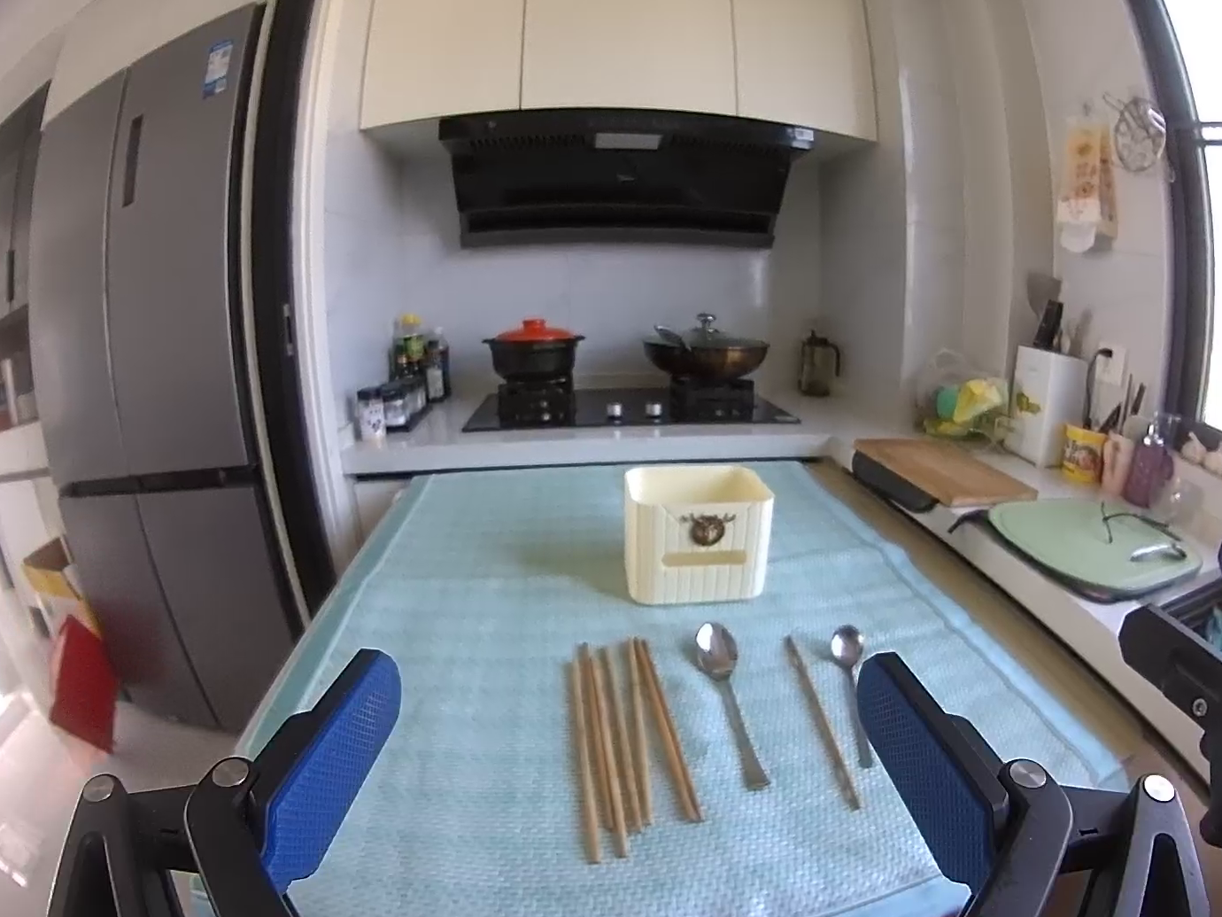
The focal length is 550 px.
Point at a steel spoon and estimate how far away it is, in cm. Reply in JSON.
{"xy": [715, 642], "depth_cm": 50.9}
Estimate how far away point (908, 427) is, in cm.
115.7
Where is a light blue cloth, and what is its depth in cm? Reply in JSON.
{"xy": [454, 882], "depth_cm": 27.8}
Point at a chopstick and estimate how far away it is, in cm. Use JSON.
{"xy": [646, 663], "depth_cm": 50.5}
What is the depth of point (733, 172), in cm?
121.4
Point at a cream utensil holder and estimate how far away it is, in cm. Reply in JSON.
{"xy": [696, 523], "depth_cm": 57.1}
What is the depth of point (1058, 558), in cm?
51.6
